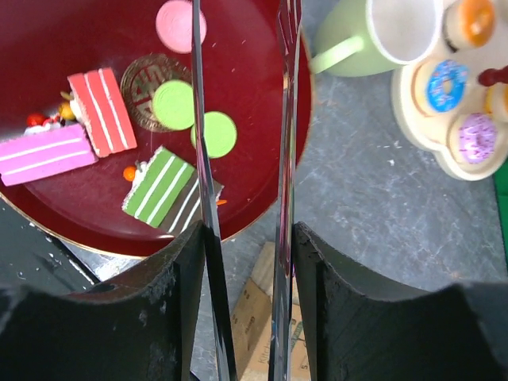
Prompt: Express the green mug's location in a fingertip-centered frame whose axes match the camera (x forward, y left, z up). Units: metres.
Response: 0.105, -0.097, 0.145

